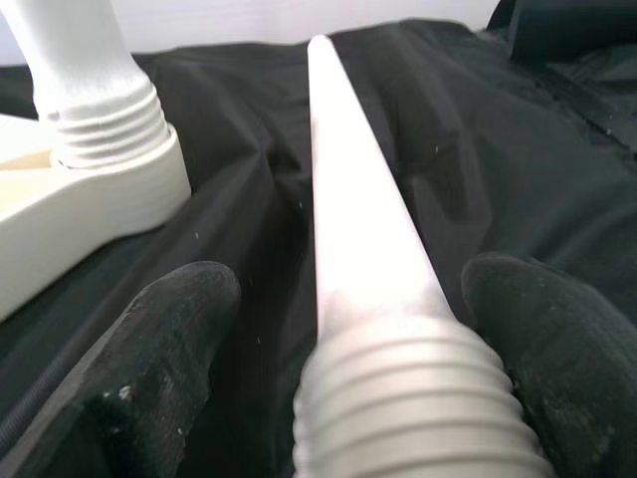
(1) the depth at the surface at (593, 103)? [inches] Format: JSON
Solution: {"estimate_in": 9}
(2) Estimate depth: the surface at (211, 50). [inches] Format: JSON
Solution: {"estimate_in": 14}
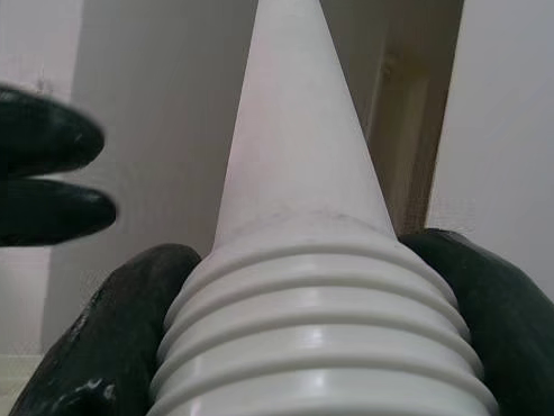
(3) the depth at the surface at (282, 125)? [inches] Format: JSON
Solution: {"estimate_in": 4}
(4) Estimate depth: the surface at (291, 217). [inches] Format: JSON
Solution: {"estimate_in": 3}
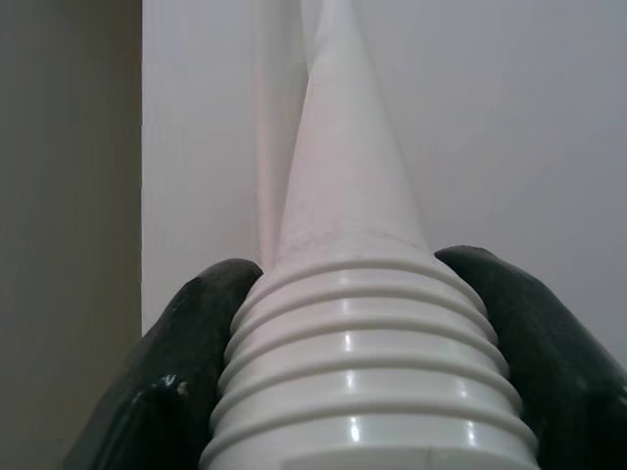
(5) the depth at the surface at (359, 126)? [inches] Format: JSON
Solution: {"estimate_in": 4}
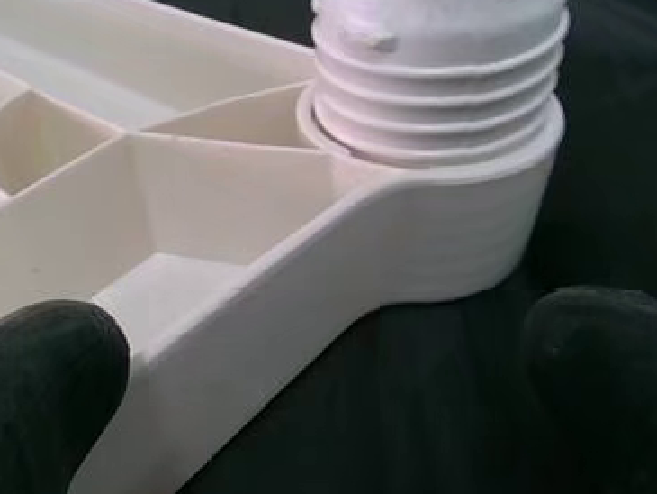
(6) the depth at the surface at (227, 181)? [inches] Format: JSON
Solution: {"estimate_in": 6}
